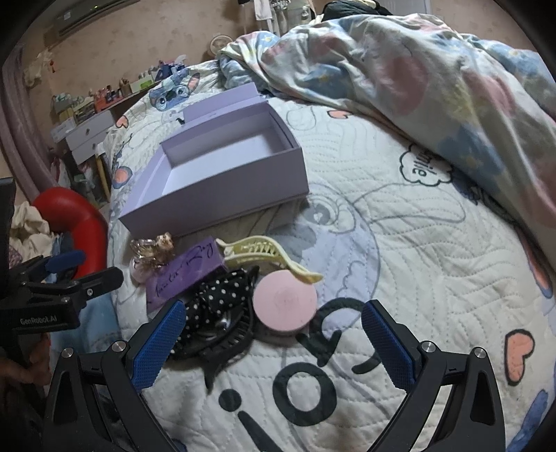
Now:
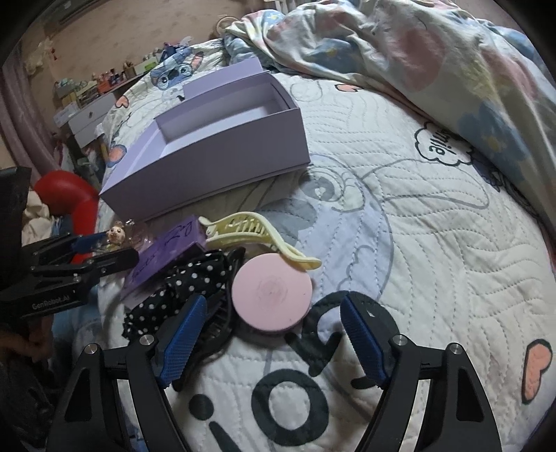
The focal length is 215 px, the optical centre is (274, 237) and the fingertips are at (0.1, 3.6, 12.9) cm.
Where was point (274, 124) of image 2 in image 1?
[279, 162]
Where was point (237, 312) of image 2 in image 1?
[259, 319]
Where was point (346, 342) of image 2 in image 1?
[345, 337]
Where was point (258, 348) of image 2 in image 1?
[274, 347]
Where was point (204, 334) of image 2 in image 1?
[230, 338]
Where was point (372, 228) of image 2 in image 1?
[362, 246]
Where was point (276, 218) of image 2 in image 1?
[283, 240]
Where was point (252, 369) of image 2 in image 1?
[271, 364]
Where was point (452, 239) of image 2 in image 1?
[431, 250]
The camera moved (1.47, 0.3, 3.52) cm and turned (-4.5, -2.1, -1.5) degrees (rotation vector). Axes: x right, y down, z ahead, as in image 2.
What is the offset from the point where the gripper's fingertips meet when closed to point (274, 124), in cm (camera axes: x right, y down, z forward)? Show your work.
Same point in image 1: (279, 162)
Lens distortion: too large to triangulate
Depth by eye ~ 15.4 cm
Right of the camera ~ 0.0 cm
Down from the camera ~ -9.0 cm
From the fingertips = (right, down, depth) - fingertips = (0.0, -9.0, 15.4) - (0.1, 3.6, 12.9) = (-0.1, -12.6, 2.5) cm
Is that point where the fingertips would close? no
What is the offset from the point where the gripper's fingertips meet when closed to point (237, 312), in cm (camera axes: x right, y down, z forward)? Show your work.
Same point in image 1: (259, 319)
Lens distortion: small
Corrected for the turn = (259, 319) rotated by (4.5, 2.1, 1.5) degrees = (265, 300)
Parallax in x = 265 - 237 = 28 px
Pixels from centre = 265 - 274 = -9 px
Depth = (focal length * move right - pixels from centre * move ahead) / parallax = (215 * 1.47 - (-9) * 3.52) / 28 = (316.05 - (-31.68)) / 28 = 347.73 / 28 = 12.4 cm
Right of the camera ~ -2.2 cm
Down from the camera ~ 4.6 cm
From the fingertips = (right, down, depth) - fingertips = (-2.2, 4.6, 12.4) - (0.1, 3.6, 12.9) = (-2.3, 1.0, -0.5) cm
Is that point where the fingertips would close? maybe
